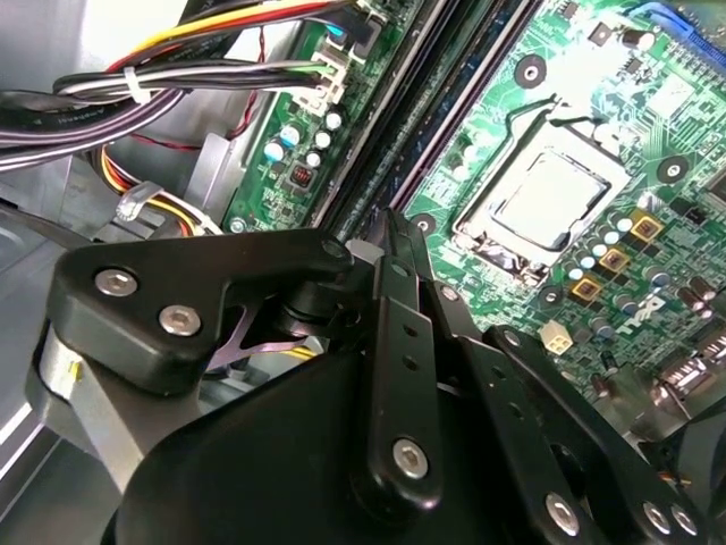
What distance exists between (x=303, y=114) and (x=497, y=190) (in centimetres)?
8.6

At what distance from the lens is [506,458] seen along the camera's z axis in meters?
0.071

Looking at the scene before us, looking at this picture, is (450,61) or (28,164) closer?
(28,164)

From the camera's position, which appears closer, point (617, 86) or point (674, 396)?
point (617, 86)

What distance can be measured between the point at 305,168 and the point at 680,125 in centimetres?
15.1

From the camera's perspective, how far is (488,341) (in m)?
0.118

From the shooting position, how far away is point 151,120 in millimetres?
142

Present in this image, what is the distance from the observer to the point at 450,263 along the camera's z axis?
215mm

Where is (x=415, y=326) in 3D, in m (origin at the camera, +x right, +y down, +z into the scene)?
(0.011, 0.012, 0.095)

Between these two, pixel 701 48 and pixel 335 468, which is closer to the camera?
pixel 335 468

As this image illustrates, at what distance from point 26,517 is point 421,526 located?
7.39 inches

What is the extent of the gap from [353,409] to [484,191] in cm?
14.1

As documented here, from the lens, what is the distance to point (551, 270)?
21.2 centimetres

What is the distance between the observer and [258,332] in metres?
0.108

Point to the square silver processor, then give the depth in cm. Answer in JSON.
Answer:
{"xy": [550, 200], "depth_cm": 19.0}

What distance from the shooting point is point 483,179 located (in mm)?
191

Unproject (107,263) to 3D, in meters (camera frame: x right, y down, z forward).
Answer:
(-0.043, -0.001, 0.075)

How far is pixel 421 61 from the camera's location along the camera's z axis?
164mm
